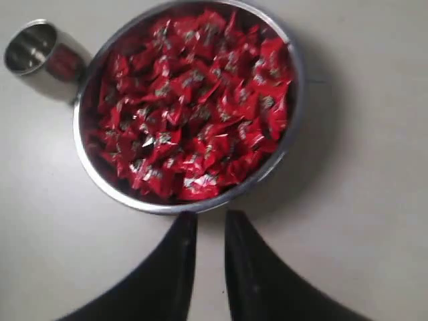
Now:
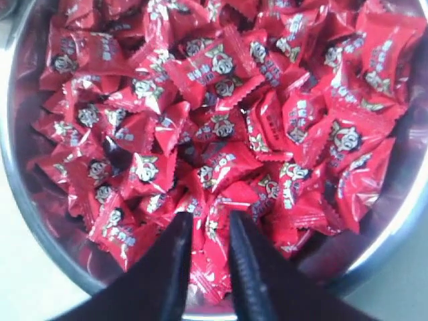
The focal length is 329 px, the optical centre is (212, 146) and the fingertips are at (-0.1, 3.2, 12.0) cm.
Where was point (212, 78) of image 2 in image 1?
[194, 84]
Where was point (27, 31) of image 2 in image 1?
[86, 91]
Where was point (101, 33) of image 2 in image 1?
[132, 77]
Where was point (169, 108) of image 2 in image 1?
[173, 103]
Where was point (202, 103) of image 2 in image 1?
[191, 101]
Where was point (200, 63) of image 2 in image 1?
[187, 77]
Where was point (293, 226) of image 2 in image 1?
[248, 148]
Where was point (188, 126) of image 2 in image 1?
[185, 110]
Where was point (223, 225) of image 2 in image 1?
[214, 148]
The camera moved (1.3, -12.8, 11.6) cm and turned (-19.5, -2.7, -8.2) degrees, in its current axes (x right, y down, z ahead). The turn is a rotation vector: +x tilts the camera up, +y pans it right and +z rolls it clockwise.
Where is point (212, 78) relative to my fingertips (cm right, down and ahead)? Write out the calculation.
Same point in image 1: (194, 84)
Lens distortion: small
With the camera's turn undone = (194, 84) rotated by (19.5, 2.7, 8.2) degrees = (227, -46)
Disparity in y = -46 - 78 = -124 px
Pixels from centre = -46 - 146 = -192 px
Depth = (focal length · move down - pixels from centre · move ahead) / disparity = (329 · (-12.8) - (-192) · 11.6) / (-124) = (-4211.2 - (-2227.2)) / (-124) = -1984 / (-124) = 16.0 cm
Right of the camera = (x - centre x) · depth / focal length = (212 - 212) · 16.0 / 329 = 0.0 cm
Down from the camera = (y - centre y) · depth / focal length = (78 - 146) · 16.0 / 329 = -3.3 cm
From the fingertips = (right, down, depth) - fingertips = (0.0, -3.3, 16.0) - (-0.1, 3.2, 12.0) = (0.1, -6.5, 4.0) cm
Between the fingers? no
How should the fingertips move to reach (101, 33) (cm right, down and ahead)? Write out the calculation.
Same point in image 1: (132, 77)
Lens distortion: small
With the camera's turn undone = (132, 77) rotated by (19.5, 2.7, 8.2) degrees = (158, -64)
Disparity in y = -64 - 33 = -97 px
Pixels from centre = -64 - 146 = -210 px
Depth = (focal length · move down - pixels from centre · move ahead) / disparity = (329 · (-12.8) - (-210) · 11.6) / (-97) = (-4211.2 - (-2436)) / (-97) = -1775.2 / (-97) = 18.3 cm
Right of the camera = (x - centre x) · depth / focal length = (101 - 212) · 18.3 / 329 = -6.2 cm
Down from the camera = (y - centre y) · depth / focal length = (33 - 146) · 18.3 / 329 = -6.3 cm
From the fingertips = (right, down, depth) - fingertips = (-6.2, -6.3, 18.3) - (-0.1, 3.2, 12.0) = (-6.1, -9.5, 6.3) cm
Between the fingers? no
